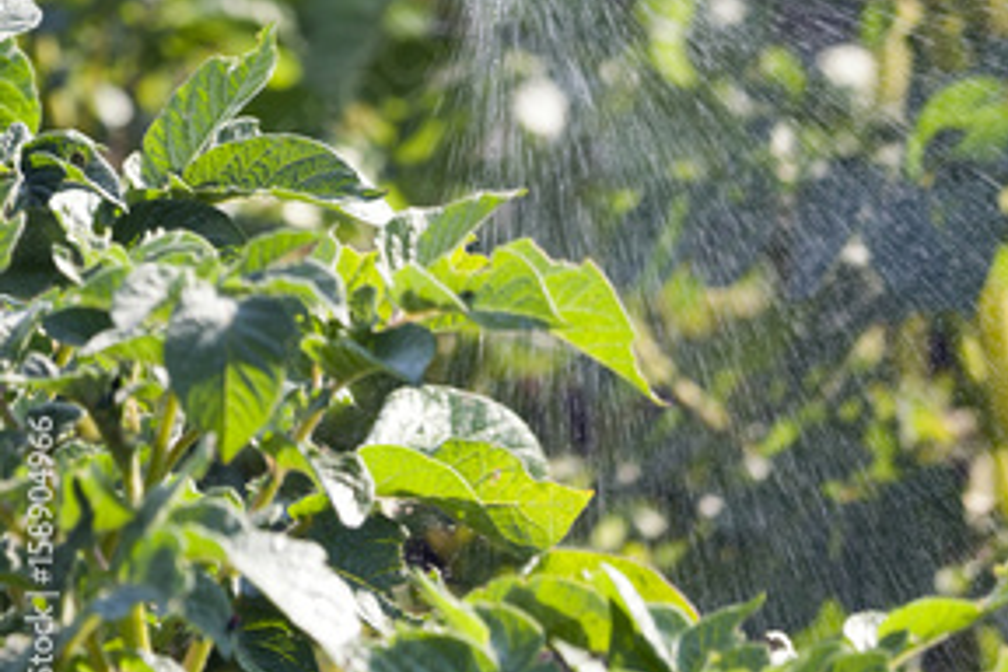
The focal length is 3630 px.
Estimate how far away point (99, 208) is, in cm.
82.8
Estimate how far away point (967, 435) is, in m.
0.999
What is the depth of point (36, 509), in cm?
77.7
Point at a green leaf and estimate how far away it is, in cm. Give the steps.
Position in the image: (481, 491)
Edge pixels: (362, 453), (572, 519)
Span in pixels = sqrt((572 - 362)**2 + (519 - 453)**2) = 220 px
True span ~ 4.9 cm
Distance = focal length * true span / span in pixels = 3630 * 4.9 / 220 = 80.8 cm
